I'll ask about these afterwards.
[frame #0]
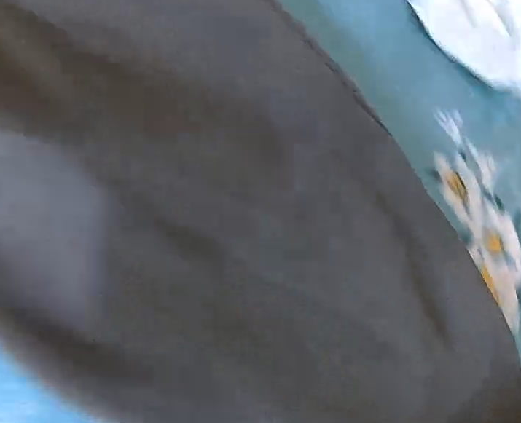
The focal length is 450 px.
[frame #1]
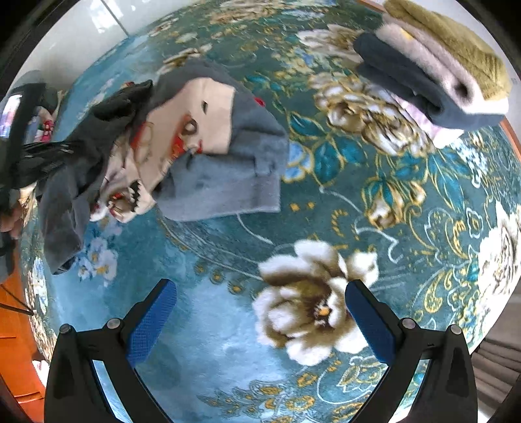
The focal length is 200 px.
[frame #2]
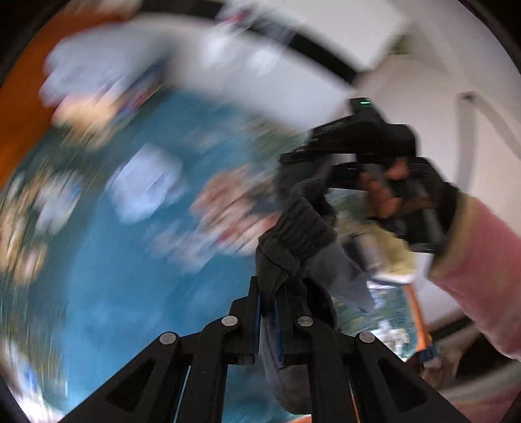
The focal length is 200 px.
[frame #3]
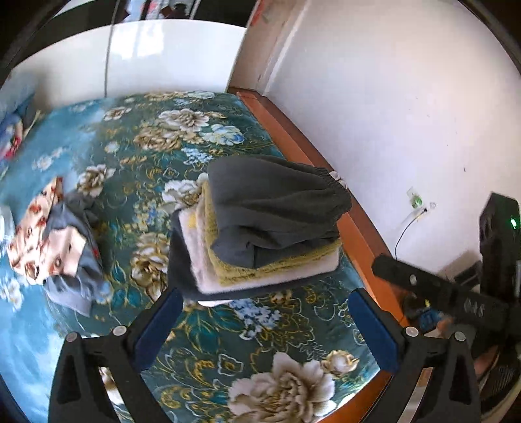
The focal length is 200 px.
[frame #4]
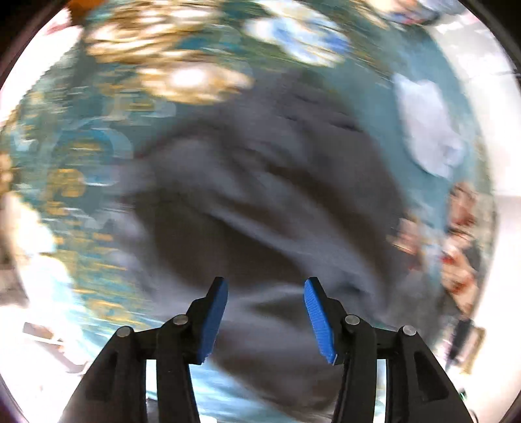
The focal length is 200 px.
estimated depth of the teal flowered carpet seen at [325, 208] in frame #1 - 23 cm
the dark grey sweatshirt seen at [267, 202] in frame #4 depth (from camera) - 20 cm
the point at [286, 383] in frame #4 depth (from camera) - 23 cm
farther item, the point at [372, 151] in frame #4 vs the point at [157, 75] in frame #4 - the point at [372, 151] in frame #4
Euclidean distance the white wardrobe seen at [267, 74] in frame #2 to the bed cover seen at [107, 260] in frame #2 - 170 cm
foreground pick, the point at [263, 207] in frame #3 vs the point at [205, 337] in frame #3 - the point at [263, 207] in frame #3
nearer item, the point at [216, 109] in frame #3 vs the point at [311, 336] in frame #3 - the point at [311, 336] in frame #3
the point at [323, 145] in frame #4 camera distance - 22 cm
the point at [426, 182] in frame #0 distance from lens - 31 cm
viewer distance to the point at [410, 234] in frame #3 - 129 cm
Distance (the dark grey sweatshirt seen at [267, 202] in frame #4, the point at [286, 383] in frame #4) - 26 cm
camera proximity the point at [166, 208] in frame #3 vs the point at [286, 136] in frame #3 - the point at [166, 208] in frame #3
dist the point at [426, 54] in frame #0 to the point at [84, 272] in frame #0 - 30 cm
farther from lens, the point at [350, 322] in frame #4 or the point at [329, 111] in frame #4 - the point at [329, 111] in frame #4
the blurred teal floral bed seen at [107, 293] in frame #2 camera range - 35 cm
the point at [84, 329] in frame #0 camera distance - 16 cm
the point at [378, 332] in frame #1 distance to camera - 7 cm
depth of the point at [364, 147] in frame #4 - 24 cm
